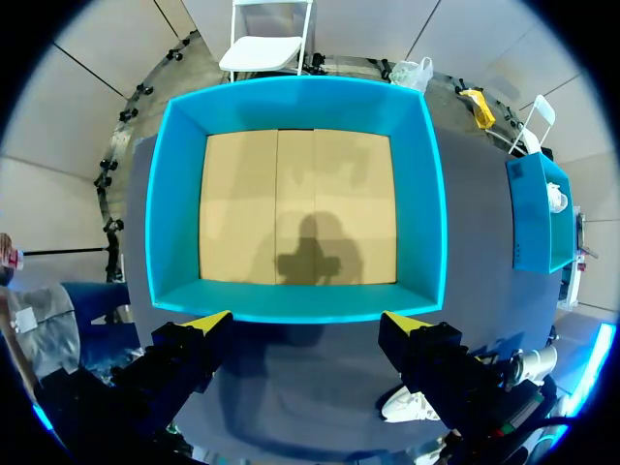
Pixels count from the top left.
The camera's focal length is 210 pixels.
Operator: From the camera, how far is pixel (337, 66)? Give it in centimetres. Use a full sentence.
Robot: In this image, the depth of pixel (337, 66) is roughly 113.3 cm.
Operator: How far into the scene is pixel (419, 295), counting from the camera? Give it in centimetres. Use a full sentence.
Robot: The depth of pixel (419, 295) is 25.2 cm.
Operator: What's the camera depth reading for the empty box at (175, 194)? Give it in centimetres. Use a full sentence.
Robot: The empty box at (175, 194) is at a depth of 26.1 cm.
Operator: From where this photo was taken, how far away is pixel (290, 108)? Give it in centimetres. Use a full sentence.
Robot: From the lens, pixel (290, 108) is about 27.6 cm away.
Operator: Measure the straight-line distance from the empty box at (175, 194) to pixel (416, 267). Give it in centimetres. Use a full sentence.
Robot: The distance separating the empty box at (175, 194) and pixel (416, 267) is roughly 37.9 cm.
Operator: the depth at pixel (254, 236)? Give it in centimetres. Use a full sentence.
Robot: The z-distance from the camera to pixel (254, 236) is 33.9 cm.
Operator: How far is pixel (416, 267) from where the picture was taken? Give it in centimetres. Use a full sentence.
Robot: As far as I can tell, pixel (416, 267) is 27.2 cm from the camera.
